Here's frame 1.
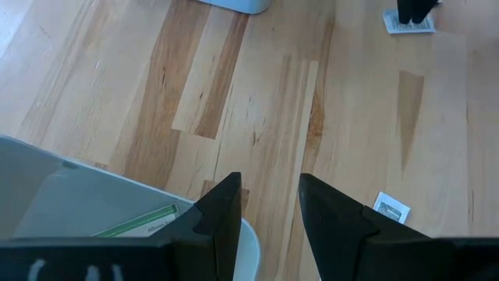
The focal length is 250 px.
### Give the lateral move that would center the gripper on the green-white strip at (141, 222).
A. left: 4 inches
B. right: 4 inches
A

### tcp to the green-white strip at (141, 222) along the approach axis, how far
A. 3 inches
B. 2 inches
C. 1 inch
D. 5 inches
A

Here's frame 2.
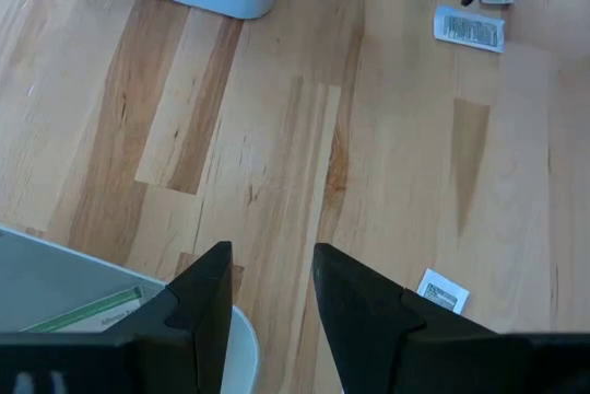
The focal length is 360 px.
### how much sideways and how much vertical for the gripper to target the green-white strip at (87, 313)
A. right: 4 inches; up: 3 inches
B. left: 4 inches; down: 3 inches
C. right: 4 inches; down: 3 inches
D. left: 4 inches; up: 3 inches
B

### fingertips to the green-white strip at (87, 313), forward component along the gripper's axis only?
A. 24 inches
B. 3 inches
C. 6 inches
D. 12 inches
B

